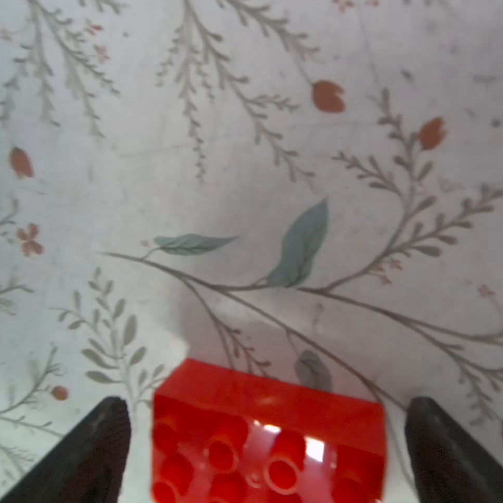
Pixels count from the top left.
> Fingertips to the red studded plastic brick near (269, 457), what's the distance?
roughly 8 millimetres
